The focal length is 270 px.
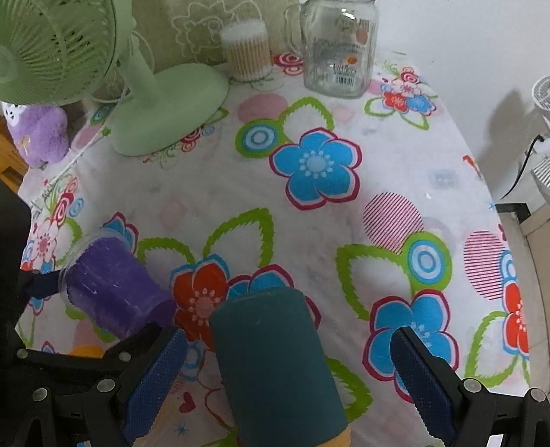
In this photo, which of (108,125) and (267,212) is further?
(108,125)

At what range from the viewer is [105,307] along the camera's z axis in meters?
0.149

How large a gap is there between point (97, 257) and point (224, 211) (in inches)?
4.53

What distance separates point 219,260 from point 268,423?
0.133 metres

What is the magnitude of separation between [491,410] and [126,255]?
0.745ft

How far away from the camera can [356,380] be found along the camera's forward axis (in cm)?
15.7

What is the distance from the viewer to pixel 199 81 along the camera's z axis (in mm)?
300

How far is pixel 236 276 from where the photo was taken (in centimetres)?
20.4

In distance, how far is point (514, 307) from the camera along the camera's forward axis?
0.508ft

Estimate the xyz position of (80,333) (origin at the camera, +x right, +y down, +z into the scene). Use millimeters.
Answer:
(-202, 103, 200)

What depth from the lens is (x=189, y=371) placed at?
0.575 feet

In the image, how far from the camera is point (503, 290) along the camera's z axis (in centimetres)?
16.4

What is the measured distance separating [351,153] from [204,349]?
0.216m

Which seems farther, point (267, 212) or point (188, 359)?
point (267, 212)

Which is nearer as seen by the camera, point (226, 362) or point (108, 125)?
point (226, 362)

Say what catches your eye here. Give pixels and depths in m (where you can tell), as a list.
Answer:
- green desk fan [161,103]: 0.291 m
- glass mug jar [340,56]
- cotton swab jar [247,51]: 0.279 m
- dark teal cup [278,375]: 0.122 m

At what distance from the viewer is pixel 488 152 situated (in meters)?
0.546

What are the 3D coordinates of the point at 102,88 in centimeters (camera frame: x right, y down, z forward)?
(-29.8, -24.4, 34.7)
